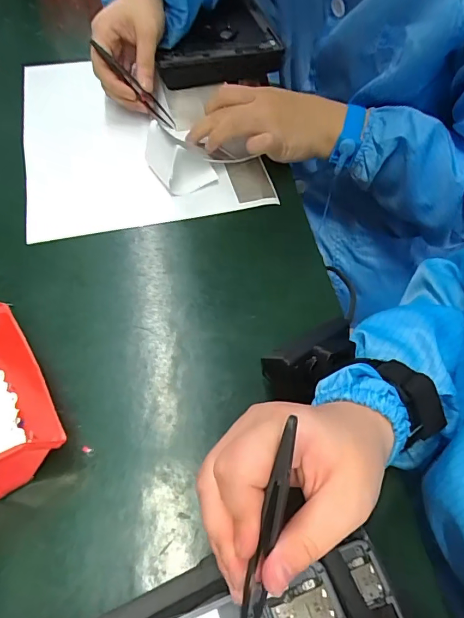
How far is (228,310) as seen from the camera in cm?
36.9

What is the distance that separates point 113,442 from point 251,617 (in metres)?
0.14

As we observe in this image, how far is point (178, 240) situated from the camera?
0.40 metres

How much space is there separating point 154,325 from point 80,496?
5.38 inches

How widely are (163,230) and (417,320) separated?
0.770ft

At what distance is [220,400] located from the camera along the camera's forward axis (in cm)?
32.2

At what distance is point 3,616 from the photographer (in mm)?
242

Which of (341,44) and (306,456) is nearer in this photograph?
(306,456)

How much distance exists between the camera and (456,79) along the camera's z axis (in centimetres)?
39.1

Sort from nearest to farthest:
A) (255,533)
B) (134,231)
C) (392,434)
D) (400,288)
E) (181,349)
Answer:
(255,533), (392,434), (181,349), (134,231), (400,288)

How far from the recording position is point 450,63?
379 mm

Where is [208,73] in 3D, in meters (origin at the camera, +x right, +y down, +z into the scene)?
(-0.029, -0.288, 0.529)

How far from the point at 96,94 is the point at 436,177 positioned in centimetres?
38.5

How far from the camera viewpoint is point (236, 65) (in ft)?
1.76

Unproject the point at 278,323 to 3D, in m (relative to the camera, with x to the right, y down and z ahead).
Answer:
(0.039, 0.012, 0.366)

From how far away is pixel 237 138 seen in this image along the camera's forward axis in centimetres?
42.0

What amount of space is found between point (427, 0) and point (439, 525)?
0.41 meters

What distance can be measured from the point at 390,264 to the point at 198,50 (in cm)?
36.3

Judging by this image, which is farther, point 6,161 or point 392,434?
point 6,161

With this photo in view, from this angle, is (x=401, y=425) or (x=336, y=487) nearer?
(x=336, y=487)

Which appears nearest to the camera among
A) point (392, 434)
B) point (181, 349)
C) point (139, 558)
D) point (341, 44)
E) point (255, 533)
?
point (255, 533)

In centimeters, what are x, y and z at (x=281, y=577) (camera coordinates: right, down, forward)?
(2.1, 11.4, 18.1)

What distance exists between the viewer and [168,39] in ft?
1.63
